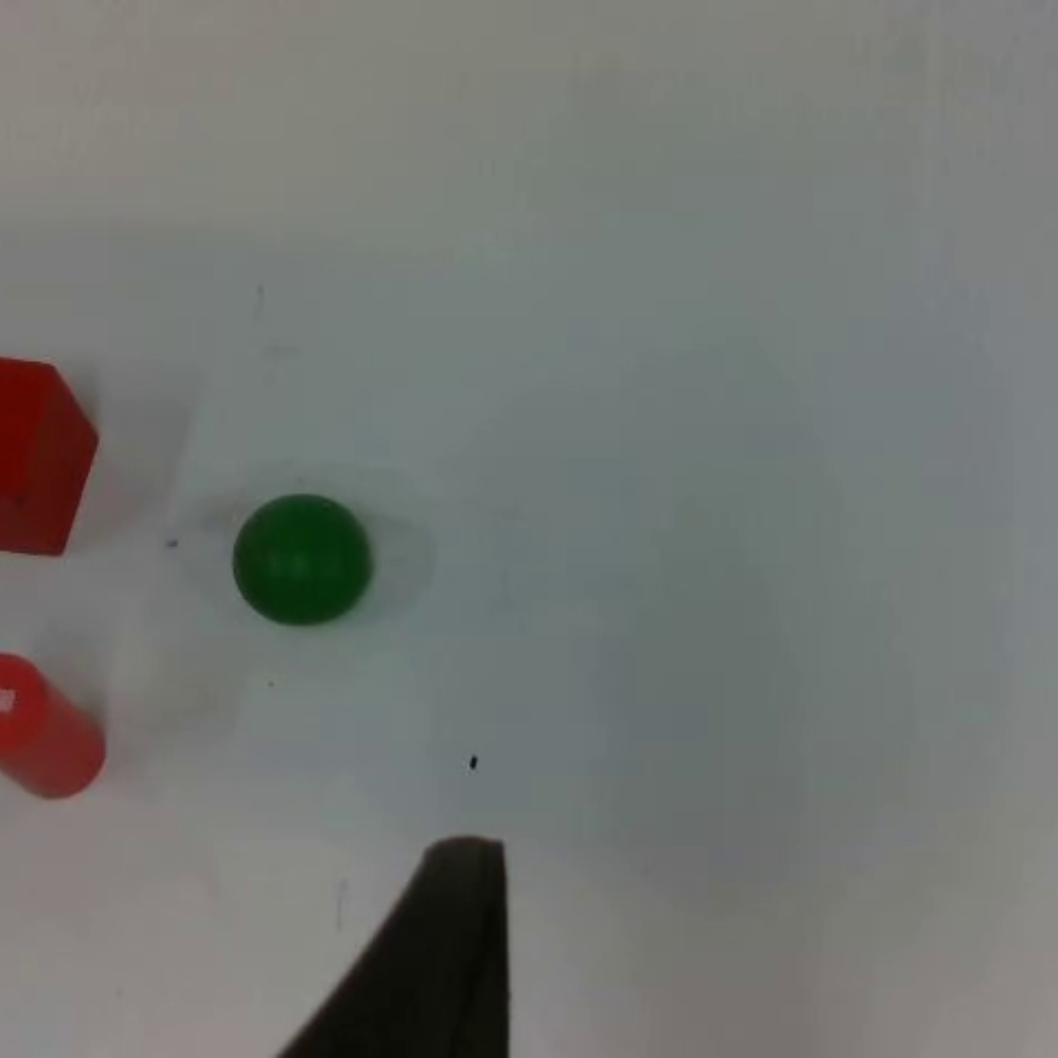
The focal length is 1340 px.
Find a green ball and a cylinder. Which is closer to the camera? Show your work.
Green ball: pixel (298, 549), depth ≈ 41.8 cm
Cylinder: pixel (5, 715), depth ≈ 37.4 cm
Compare the depths: 37.4 < 41.8
Closer: cylinder
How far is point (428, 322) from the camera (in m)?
0.50
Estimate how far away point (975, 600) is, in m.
0.46
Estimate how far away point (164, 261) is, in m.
0.51
